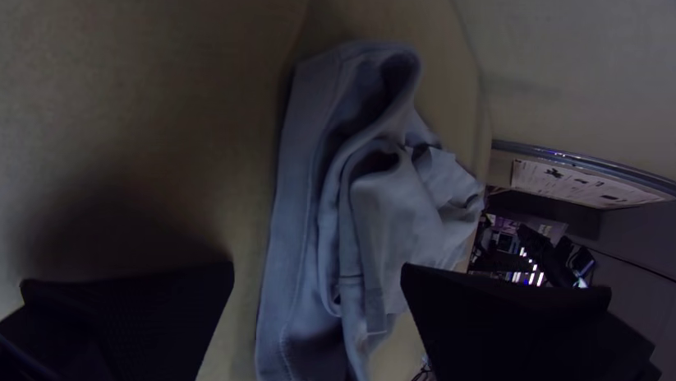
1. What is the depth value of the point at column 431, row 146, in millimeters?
about 218 mm
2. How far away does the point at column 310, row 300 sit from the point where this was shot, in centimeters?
about 12.9 cm
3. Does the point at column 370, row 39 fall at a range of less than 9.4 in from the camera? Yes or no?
yes
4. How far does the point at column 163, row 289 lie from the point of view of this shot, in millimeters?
about 57 mm
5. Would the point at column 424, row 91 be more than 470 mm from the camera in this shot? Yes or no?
no
